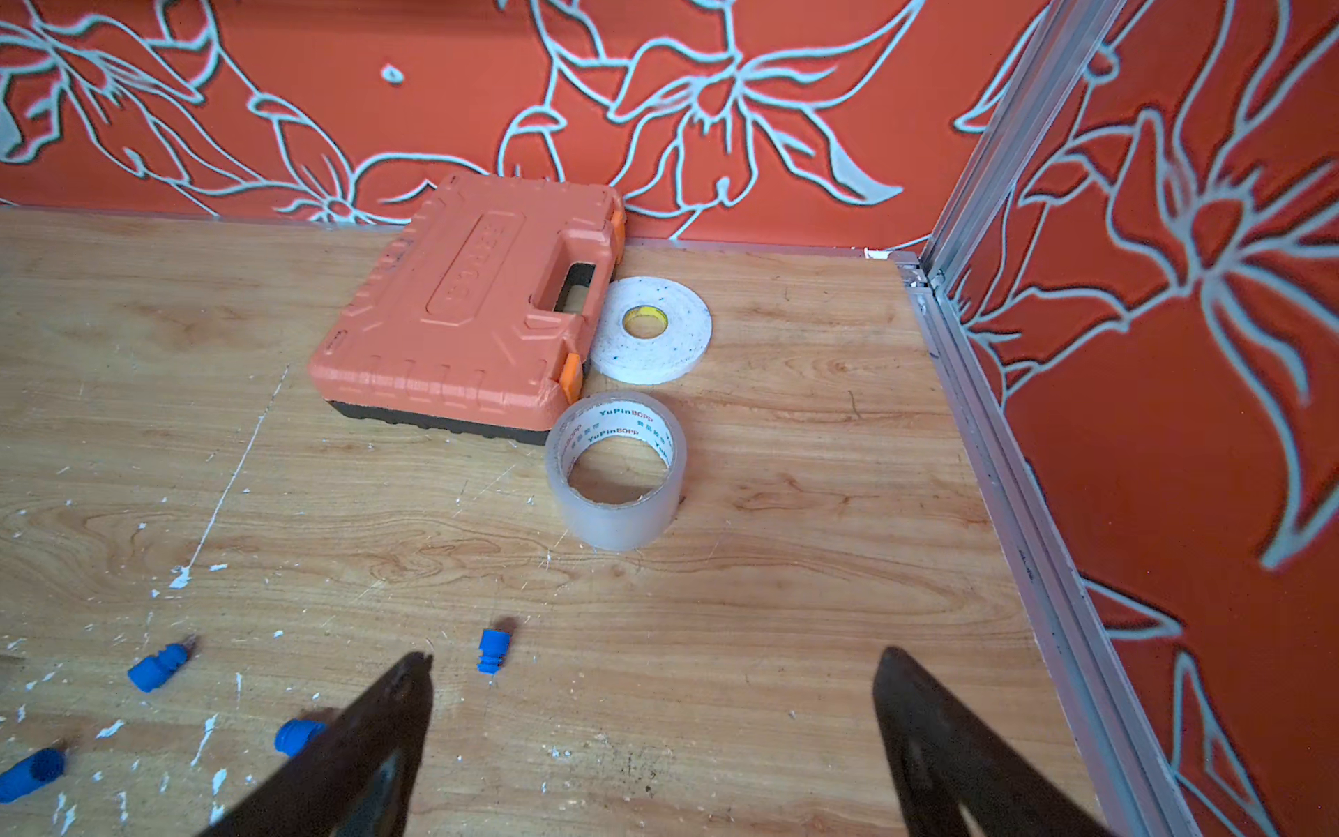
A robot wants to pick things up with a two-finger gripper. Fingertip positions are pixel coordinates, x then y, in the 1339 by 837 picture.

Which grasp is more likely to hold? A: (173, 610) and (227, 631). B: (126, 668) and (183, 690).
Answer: B

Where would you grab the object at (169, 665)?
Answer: [[153, 648], [181, 688]]

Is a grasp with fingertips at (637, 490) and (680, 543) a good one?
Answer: Yes

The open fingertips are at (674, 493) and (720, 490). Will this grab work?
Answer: No

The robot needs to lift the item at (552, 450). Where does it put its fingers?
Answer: [[653, 470], [697, 466]]

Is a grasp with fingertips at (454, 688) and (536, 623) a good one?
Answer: Yes

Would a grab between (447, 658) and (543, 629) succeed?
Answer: Yes

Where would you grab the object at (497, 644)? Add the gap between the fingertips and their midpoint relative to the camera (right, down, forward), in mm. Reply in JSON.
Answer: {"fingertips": [[467, 654], [526, 658]], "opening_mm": 36, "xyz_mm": [-94, 137, 278]}

